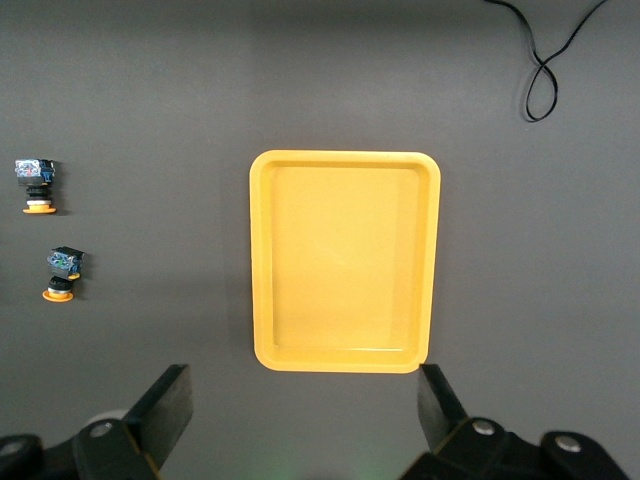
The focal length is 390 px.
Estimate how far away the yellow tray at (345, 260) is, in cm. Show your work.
Physical span ≈ 33.5 cm
Opposite edges: (341, 372), (345, 151)
Span in pixels = √((345 - 341)² + (372 - 151)²) = 221 px
Distance = focal length · physical span / span in pixels = 390 · 33.5 / 221 = 59.1 cm
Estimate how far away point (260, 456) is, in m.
0.666
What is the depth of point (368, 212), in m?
0.571
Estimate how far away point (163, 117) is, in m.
0.553
